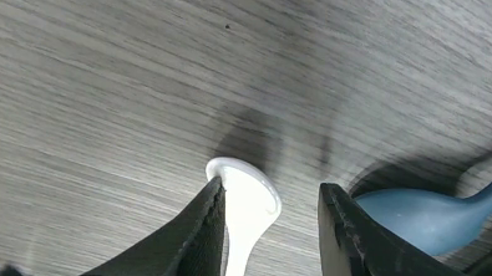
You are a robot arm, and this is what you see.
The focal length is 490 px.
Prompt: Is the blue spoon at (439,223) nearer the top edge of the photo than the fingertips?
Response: No.

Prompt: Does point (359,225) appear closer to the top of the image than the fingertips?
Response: No.

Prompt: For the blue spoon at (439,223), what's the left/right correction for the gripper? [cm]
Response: Around 5.0 centimeters right.

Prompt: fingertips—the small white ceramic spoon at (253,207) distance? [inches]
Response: Around 0.6 inches, I'd say.

